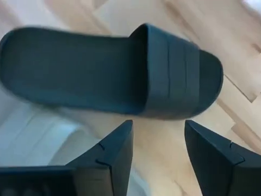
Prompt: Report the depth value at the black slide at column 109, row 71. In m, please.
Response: 0.214 meters

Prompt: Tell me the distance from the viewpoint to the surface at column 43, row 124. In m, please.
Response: 0.213 meters

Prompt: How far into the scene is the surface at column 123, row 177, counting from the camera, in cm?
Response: 7.6 centimeters

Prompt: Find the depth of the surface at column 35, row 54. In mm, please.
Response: 200 millimeters

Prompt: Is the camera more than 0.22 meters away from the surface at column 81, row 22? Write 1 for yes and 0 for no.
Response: 1

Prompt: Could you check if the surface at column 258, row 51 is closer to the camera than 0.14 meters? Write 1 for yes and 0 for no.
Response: 0

